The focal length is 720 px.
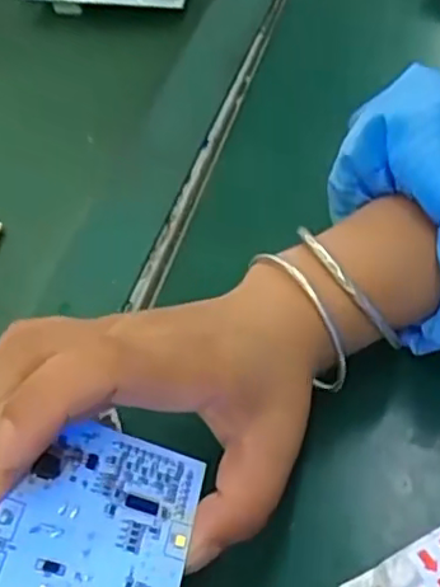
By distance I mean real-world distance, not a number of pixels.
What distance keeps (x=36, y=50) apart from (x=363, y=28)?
8.31 inches

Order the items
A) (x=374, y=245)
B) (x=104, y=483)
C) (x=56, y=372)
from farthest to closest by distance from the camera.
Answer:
(x=374, y=245) → (x=104, y=483) → (x=56, y=372)

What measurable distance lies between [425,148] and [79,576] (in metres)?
0.188

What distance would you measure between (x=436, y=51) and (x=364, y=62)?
50mm

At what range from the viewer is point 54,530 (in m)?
0.201

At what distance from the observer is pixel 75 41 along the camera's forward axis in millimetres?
494

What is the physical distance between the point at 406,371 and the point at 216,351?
117mm

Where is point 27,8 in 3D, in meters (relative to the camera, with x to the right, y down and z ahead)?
(-0.125, -0.186, 0.512)

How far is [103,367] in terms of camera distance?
19.4cm

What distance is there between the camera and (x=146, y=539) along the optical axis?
0.209 meters

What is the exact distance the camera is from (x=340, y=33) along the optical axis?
47.0 centimetres

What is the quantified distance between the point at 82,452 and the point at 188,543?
0.042m

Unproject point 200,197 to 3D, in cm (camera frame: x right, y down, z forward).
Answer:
(-0.9, -4.9, 38.1)

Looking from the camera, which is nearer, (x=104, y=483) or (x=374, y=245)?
(x=104, y=483)

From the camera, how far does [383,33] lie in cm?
47.1

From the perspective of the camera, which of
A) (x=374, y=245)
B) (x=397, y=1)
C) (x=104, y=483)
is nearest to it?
(x=104, y=483)

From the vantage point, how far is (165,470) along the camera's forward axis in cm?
22.5

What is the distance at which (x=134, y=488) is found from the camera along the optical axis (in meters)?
0.217

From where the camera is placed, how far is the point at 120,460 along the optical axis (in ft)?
0.726

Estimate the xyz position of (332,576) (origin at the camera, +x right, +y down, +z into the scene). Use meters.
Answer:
(0.041, 0.105, 0.254)

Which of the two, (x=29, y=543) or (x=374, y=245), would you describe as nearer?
(x=29, y=543)

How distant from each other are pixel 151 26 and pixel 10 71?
0.314ft
